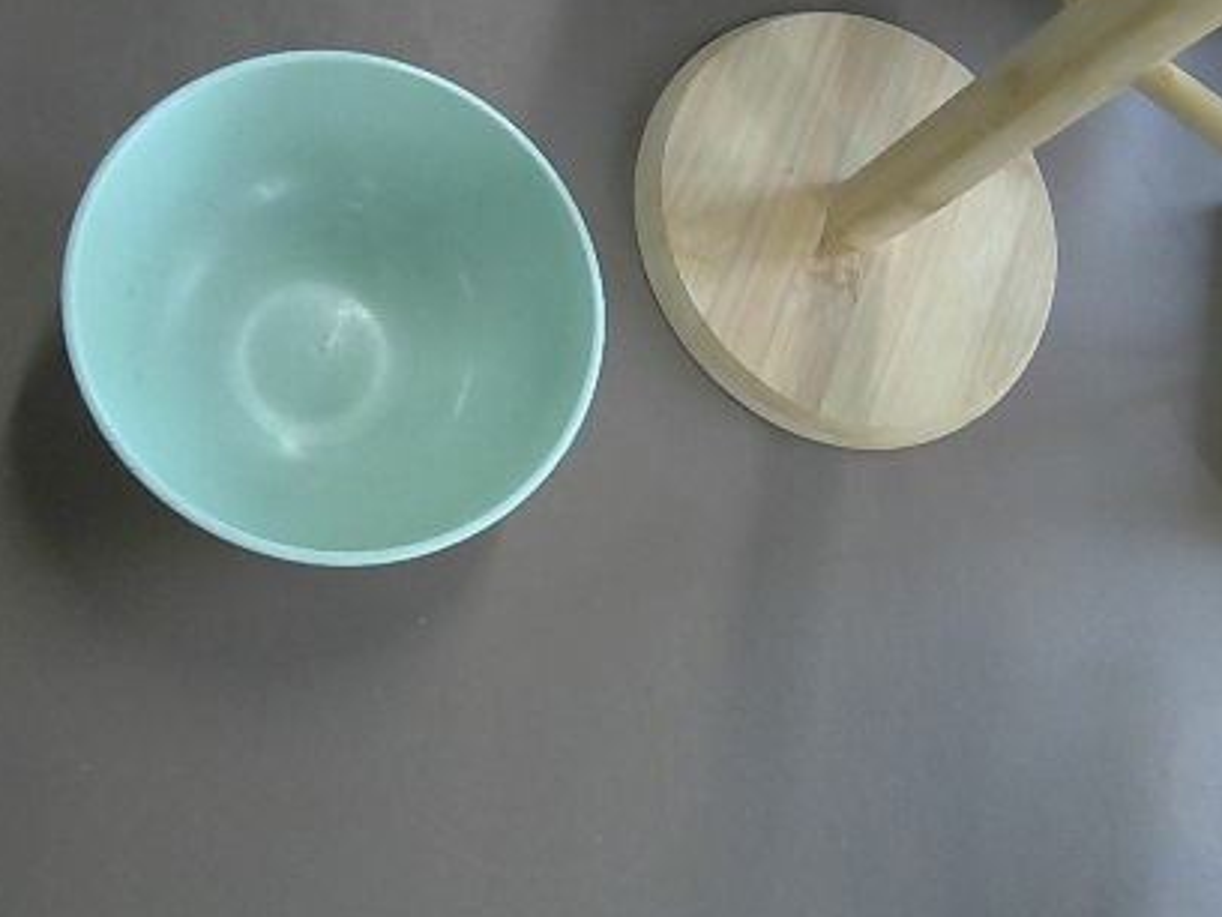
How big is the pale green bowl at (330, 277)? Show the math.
Physical size ~ 13.2 cm
Edges: (142, 118), (523, 499)
Size in pixels = sqrt((523 - 142)**2 + (499 - 118)**2) = 539 px
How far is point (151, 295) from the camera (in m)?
0.358
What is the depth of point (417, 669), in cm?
38.0
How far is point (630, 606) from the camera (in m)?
0.403
